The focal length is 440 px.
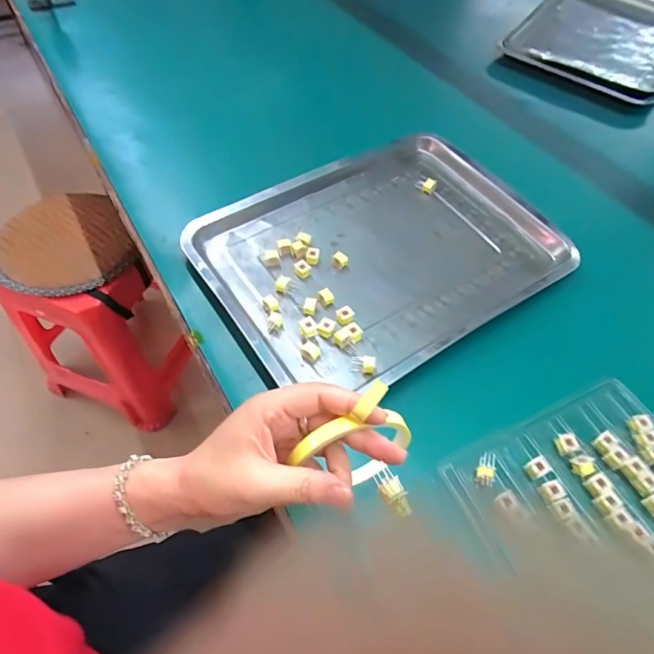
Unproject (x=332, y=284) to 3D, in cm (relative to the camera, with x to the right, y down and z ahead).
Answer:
(0.7, -4.8, 49.0)

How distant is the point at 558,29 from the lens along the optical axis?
0.83 meters

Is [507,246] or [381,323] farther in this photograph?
[507,246]

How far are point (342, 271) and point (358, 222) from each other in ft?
0.28

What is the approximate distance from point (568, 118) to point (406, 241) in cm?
47.6

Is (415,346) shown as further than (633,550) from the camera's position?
Yes

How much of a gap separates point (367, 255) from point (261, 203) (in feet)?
0.48

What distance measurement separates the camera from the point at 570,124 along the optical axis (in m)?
0.77

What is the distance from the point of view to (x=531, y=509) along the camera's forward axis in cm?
35.1

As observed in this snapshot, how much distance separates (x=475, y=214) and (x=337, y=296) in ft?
0.77

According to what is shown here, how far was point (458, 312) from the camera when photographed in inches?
18.63

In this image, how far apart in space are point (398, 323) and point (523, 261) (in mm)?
182

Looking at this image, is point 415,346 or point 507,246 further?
point 507,246

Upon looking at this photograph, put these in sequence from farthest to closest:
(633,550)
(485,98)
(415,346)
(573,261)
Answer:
(485,98) → (573,261) → (415,346) → (633,550)

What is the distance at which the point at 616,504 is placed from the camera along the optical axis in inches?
13.95

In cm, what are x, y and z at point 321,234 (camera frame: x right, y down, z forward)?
(-0.6, -11.3, 53.8)

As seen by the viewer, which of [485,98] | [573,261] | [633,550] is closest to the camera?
[633,550]

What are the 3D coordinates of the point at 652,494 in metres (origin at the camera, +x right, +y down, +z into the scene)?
(0.268, 0.137, 0.362)

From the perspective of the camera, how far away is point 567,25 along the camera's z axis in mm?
835

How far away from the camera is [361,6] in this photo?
1183mm

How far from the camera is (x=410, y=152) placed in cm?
60.4

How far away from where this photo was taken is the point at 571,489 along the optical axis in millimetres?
368

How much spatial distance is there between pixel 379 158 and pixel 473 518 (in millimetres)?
458
